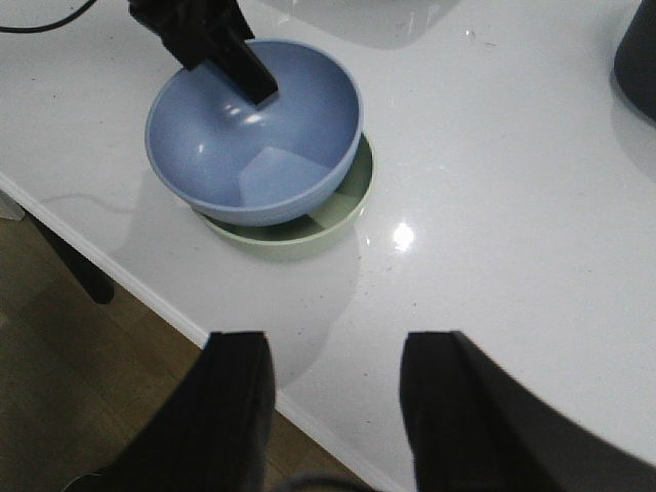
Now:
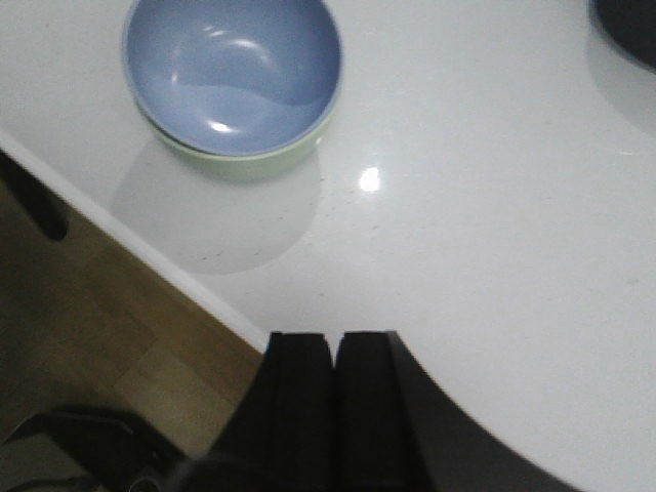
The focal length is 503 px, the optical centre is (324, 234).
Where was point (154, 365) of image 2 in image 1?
hidden
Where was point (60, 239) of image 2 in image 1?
[107, 303]
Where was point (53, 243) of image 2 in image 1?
[100, 306]
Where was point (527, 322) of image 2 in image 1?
[574, 400]
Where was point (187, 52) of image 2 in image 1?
[231, 146]
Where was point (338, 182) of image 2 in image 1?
[376, 259]
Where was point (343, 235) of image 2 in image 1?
[383, 312]
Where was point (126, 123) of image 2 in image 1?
[176, 210]
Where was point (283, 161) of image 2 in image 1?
[323, 245]
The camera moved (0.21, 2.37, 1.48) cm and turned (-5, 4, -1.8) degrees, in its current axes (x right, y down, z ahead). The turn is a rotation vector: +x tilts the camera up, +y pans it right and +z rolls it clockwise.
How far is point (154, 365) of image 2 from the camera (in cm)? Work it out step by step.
Match in image 1: hidden, so can't triangulate
Estimated depth ≈ 105.8 cm
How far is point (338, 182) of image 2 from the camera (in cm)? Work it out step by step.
Match in image 1: (376, 259)
Lens distortion: small
Corrected for the turn = (376, 259) rotated by (5, -4, 1.8) degrees = (341, 216)
Disparity in y = 216 - 182 = 34 px
Pixels from centre = 216 - 234 = -18 px
Depth = (focal length · move down - pixels from centre · move ahead) / disparity = (503 · 2.37 - (-18) · 1.48) / 34 = (1192.11 - (-26.64)) / 34 = 1218.75 / 34 = 35.8 cm
